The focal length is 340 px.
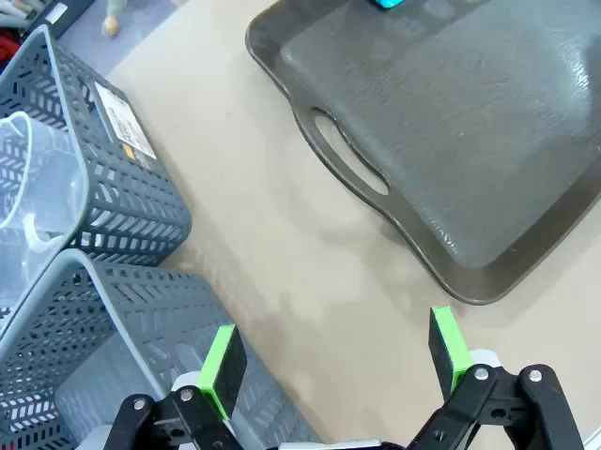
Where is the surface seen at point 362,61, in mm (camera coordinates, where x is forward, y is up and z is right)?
(252, 138, 49)

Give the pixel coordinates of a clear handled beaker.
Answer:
(33, 187)

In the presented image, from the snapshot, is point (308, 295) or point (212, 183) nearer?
point (308, 295)

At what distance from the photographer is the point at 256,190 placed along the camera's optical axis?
0.877 feet

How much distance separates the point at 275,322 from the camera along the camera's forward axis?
0.254 metres

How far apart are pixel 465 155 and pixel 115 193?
0.780 feet

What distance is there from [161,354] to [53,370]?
0.217 m

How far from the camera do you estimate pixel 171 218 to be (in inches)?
9.65

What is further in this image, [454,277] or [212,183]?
[212,183]

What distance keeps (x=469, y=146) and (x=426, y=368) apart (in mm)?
167

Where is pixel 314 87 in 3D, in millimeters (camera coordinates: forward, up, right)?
(259, 116, 10)

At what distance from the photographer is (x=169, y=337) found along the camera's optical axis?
0.554 ft

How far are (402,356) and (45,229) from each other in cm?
28.8

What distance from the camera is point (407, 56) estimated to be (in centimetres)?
24.3

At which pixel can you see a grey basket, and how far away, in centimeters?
(122, 197), 18.7 centimeters

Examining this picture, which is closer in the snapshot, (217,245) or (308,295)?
(308,295)

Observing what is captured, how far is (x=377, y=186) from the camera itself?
0.792ft

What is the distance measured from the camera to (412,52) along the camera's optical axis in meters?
0.242

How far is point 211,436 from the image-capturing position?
81 millimetres
